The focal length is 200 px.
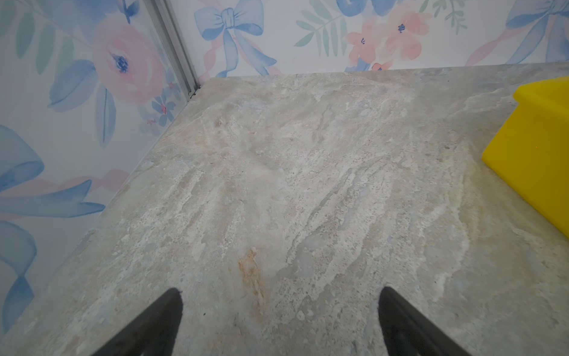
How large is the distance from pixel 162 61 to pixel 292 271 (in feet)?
1.522

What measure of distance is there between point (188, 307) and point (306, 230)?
0.120m

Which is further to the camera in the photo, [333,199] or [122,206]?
[122,206]

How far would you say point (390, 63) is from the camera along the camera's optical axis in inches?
16.45

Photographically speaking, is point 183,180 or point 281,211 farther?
point 183,180

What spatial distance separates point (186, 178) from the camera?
26.8 centimetres

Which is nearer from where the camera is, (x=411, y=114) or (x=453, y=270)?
(x=453, y=270)

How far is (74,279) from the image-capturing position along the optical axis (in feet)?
0.632

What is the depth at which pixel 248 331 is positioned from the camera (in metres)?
0.151

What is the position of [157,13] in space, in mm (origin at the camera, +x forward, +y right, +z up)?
(384, -240, 291)

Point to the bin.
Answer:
(540, 153)

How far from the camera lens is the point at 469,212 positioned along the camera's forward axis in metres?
0.195

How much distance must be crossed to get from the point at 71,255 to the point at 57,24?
0.261 m

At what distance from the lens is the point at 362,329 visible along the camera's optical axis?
14.5cm

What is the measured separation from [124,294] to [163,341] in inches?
5.72

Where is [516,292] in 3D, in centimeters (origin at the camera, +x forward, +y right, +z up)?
(15.1, 17.1, -7.9)

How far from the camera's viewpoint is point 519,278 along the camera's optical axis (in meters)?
0.156

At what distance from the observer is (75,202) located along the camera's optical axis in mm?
268
